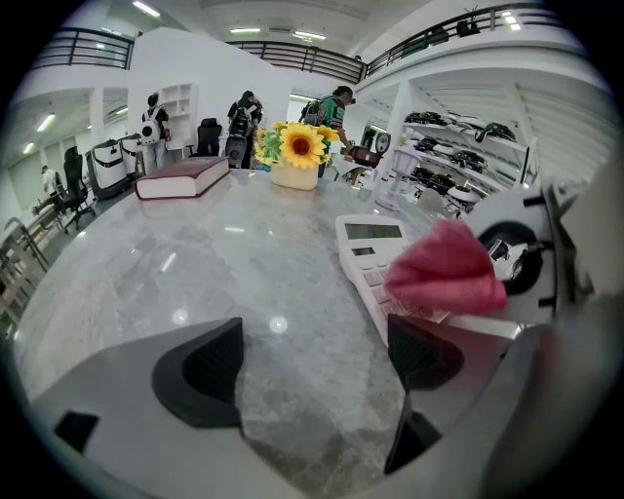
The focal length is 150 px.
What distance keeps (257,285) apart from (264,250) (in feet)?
0.16

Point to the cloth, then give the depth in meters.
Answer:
[445, 273], 0.079 meters

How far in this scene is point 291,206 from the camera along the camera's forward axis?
0.897 feet

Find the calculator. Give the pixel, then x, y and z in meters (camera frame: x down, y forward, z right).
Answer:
(370, 255), at (0.009, 0.158, 0.061)

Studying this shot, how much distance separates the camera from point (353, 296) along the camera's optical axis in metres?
0.14

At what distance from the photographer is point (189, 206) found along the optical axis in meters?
0.21

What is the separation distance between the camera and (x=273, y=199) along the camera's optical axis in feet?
0.93

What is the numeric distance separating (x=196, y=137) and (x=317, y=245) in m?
3.58

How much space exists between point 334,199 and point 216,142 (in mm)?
3250

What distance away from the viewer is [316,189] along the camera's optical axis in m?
0.39

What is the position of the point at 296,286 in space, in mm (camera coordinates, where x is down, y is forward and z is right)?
(37, 139, -18)

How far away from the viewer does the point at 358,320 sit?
0.12m

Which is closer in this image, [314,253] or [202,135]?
[314,253]

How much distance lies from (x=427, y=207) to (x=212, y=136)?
3.60 metres

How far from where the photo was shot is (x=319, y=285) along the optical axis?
145 millimetres

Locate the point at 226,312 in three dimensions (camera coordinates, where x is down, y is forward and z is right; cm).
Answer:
(5.2, 10.2, -7.2)

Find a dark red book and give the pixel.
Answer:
[180, 176]

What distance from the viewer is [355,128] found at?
13.098 ft

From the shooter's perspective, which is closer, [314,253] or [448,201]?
[314,253]

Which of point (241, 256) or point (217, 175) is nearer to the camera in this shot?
point (241, 256)
